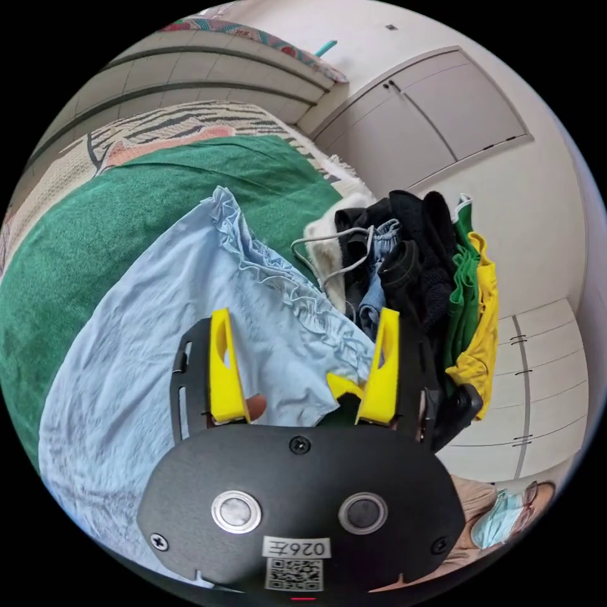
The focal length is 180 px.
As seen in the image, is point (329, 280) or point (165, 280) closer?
point (165, 280)

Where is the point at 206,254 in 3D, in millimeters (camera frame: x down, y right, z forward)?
(-93, -168, 266)

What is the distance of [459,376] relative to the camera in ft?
0.848

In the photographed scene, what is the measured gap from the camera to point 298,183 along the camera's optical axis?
47.7 cm

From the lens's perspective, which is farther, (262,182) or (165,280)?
(262,182)

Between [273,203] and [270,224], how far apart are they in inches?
2.95

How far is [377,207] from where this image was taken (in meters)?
0.350

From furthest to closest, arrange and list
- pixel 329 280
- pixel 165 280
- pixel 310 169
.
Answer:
pixel 310 169 → pixel 329 280 → pixel 165 280

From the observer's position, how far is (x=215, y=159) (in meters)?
0.325

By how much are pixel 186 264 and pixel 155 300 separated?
0.076 metres

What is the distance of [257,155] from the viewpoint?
16.22 inches

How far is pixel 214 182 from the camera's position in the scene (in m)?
0.322

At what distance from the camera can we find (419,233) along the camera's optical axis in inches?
10.57

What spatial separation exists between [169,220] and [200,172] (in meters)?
0.157

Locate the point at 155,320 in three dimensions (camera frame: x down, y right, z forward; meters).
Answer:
(0.017, -0.226, 0.211)

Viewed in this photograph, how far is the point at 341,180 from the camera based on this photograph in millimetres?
542

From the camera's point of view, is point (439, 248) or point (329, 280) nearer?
point (439, 248)

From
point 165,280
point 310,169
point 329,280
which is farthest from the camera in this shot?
point 310,169

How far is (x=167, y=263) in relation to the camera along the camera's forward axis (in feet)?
0.768

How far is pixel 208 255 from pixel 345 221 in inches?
11.96

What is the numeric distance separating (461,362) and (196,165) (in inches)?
28.12

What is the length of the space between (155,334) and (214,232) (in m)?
0.194

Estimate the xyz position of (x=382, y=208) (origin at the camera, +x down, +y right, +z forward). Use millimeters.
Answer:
(-227, 173, 342)
